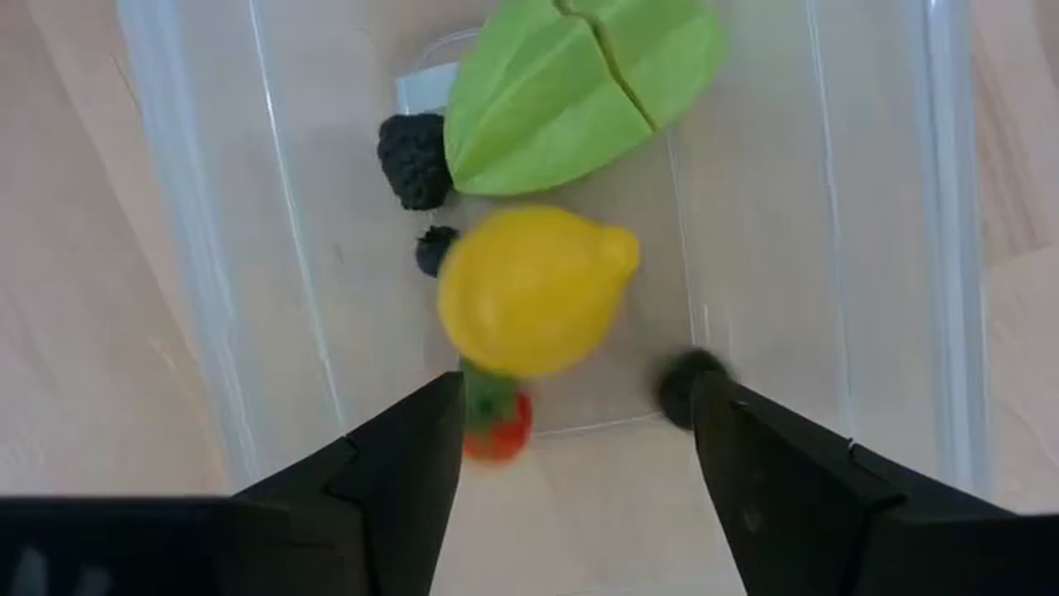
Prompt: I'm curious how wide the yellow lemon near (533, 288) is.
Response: 4.6 cm or so.

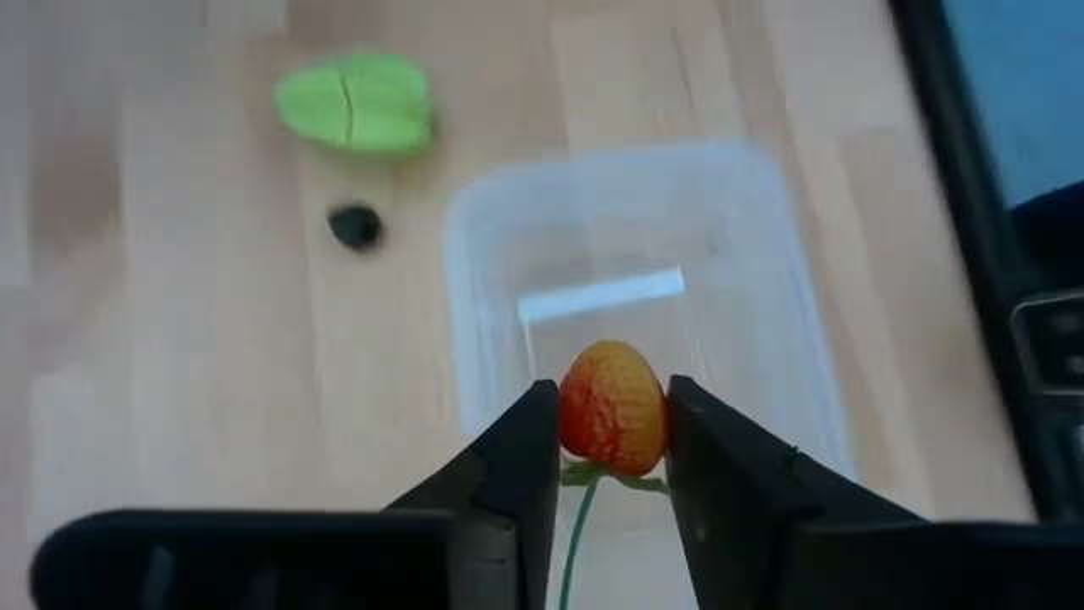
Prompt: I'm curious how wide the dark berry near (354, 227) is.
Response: 2.3 cm or so.

